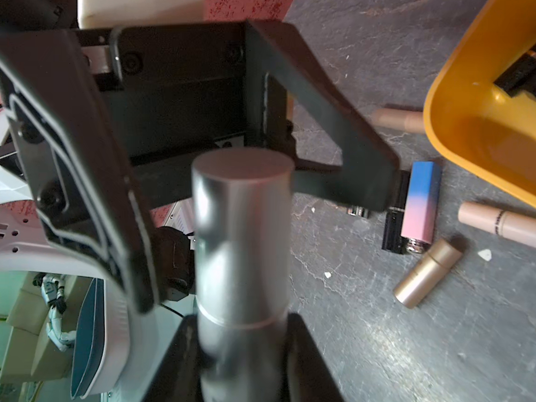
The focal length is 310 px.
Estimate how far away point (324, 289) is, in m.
0.365
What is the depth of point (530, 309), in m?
0.222
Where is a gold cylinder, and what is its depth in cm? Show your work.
Location: (442, 256)
Edge pixels: (400, 302), (451, 245)
Size in the image = √((451 − 400)² + (302 − 245)²) = 76 px
True size ≈ 6.3 cm
Depth = focal length × true size ÷ size in the image = 310 × 6.3 ÷ 76 = 25.7 cm
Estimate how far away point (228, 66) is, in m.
0.130
